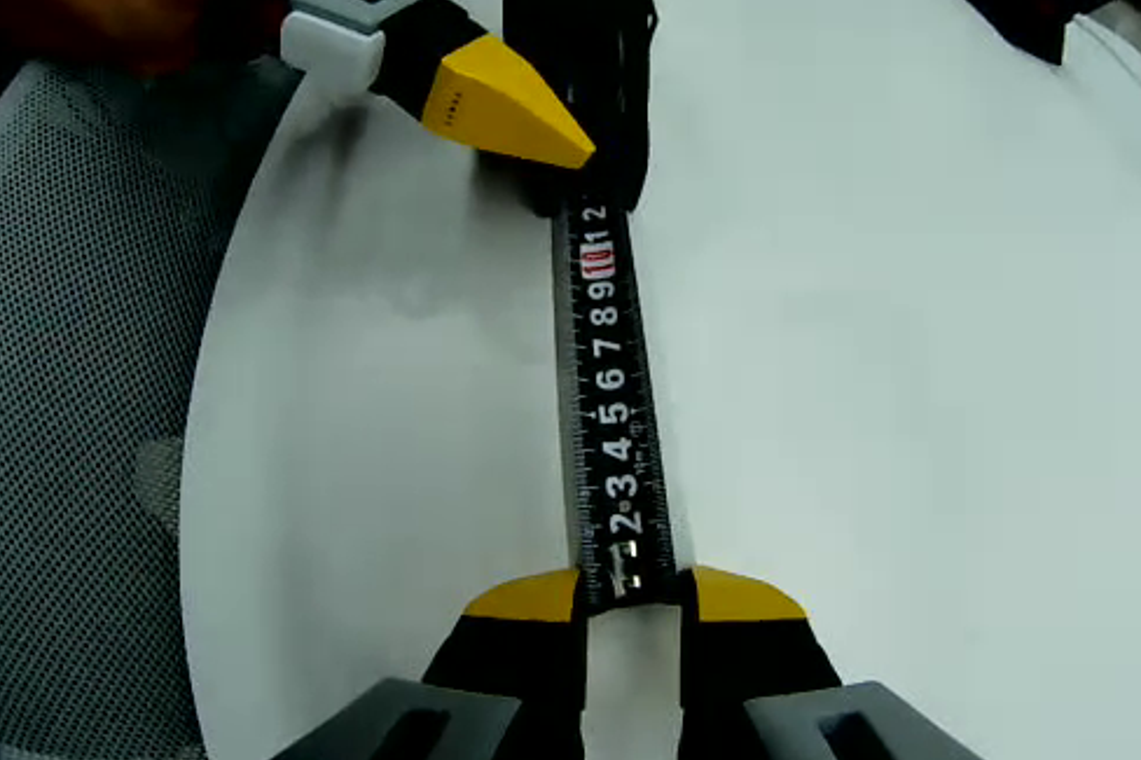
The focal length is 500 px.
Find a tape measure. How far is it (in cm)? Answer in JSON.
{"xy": [611, 440], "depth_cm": 11.9}
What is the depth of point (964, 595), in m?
0.117
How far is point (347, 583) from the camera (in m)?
0.122
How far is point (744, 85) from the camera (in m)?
0.221
